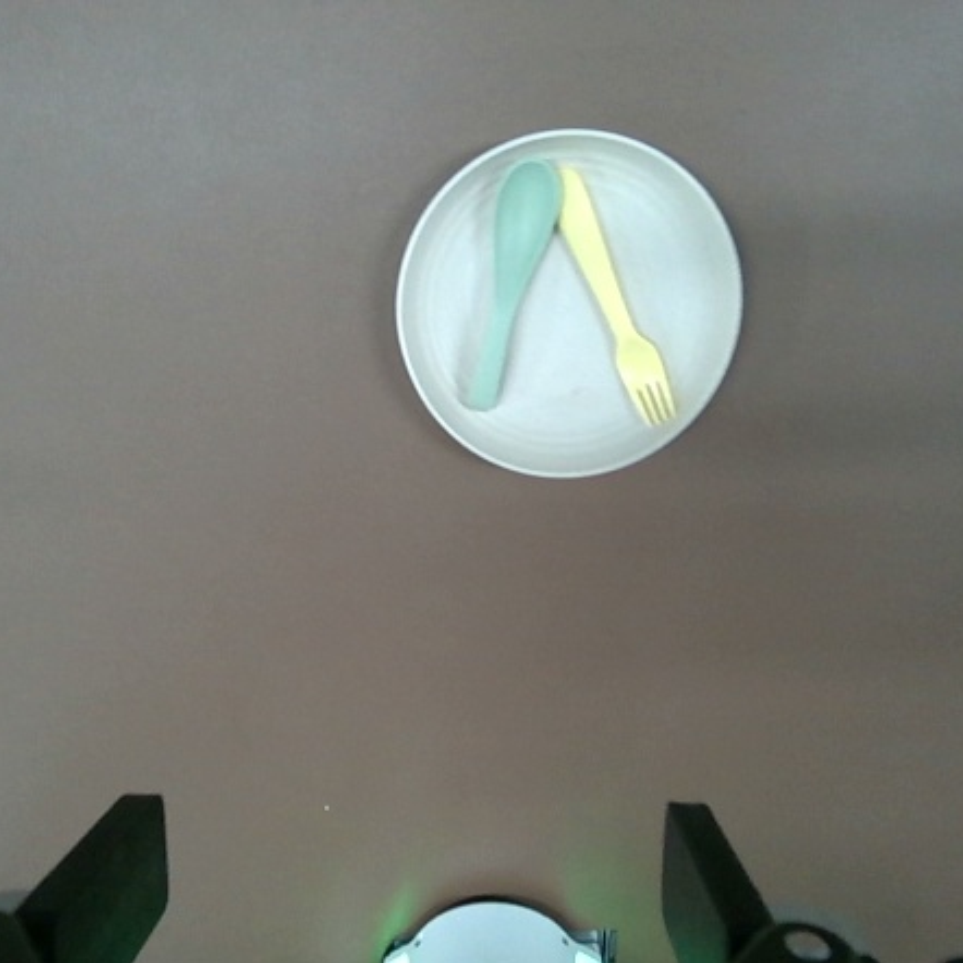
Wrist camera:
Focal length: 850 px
Edge to edge, how wide is the plate at (680, 262)? Use millimeters. Leave out the unit.
204
Estimate depth: the plate at (680, 262). Use millimeters. Leave out the unit.
497
